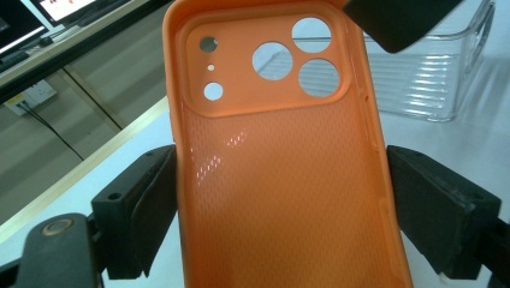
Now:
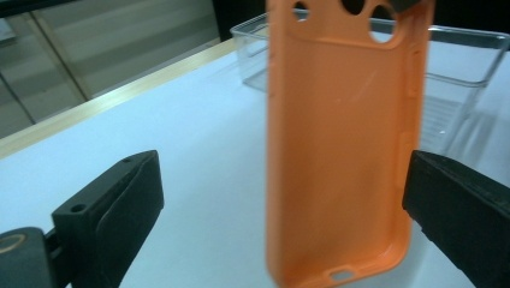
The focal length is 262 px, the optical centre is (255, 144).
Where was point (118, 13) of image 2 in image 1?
[134, 48]
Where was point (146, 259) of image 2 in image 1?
[168, 274]
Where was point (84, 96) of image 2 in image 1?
[122, 130]
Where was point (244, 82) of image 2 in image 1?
hidden
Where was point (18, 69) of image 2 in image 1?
[65, 119]
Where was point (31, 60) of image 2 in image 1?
[73, 109]
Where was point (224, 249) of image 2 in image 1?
hidden
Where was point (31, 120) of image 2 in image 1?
[82, 159]
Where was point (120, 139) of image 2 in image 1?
hidden
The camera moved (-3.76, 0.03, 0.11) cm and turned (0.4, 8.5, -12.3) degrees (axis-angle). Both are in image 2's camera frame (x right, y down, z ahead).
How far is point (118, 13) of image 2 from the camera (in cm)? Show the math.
Match in image 1: (134, 48)
Lens distortion: small
Without the rotation = (134, 48) rotated by (-0.4, -8.5, 12.3) degrees = (110, 13)
Shift in x = 110 − 118 = -8 px, too small to triangulate
Depth by eye ≈ 128.1 cm
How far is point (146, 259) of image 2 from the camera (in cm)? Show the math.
Match in image 1: (168, 274)
Lens distortion: small
Without the rotation = (168, 274) rotated by (-0.4, -8.5, 12.3) degrees = (93, 258)
Shift in x = 93 − 146 = -53 px
Pixels from centre = 93 − 255 = -162 px
Depth = (focal length × move right − pixels from centre × move ahead) ÷ shift = (262 × (-3.76) − (-162) × 0.11) ÷ (-53) = (-985.12 − (-17.82)) ÷ (-53) = -967.3 ÷ (-53) = 18.3 cm
